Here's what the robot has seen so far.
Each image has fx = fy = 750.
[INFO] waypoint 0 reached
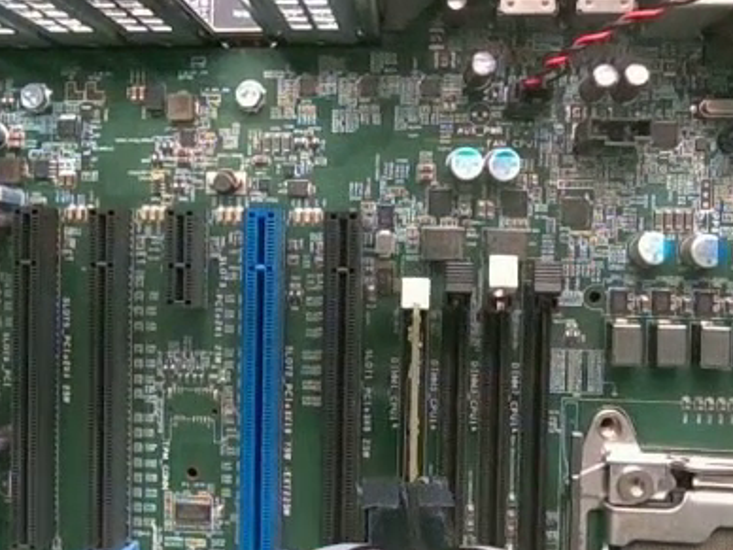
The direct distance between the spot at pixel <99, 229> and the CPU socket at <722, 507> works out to 16.8 centimetres.
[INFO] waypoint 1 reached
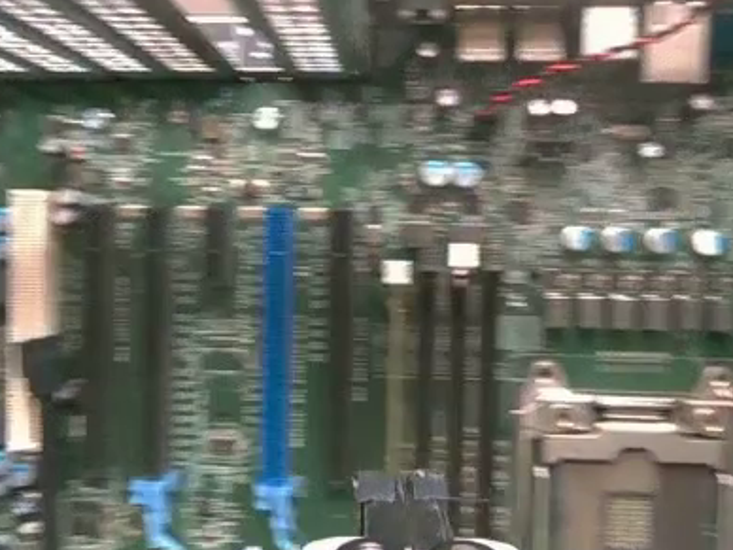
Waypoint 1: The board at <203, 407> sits 25.3 centimetres from the camera.
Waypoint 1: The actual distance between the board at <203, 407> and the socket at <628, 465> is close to 14.1 centimetres.
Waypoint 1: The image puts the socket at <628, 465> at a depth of 24.4 centimetres.
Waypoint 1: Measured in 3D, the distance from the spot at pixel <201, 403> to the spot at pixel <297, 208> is 7.4 centimetres.
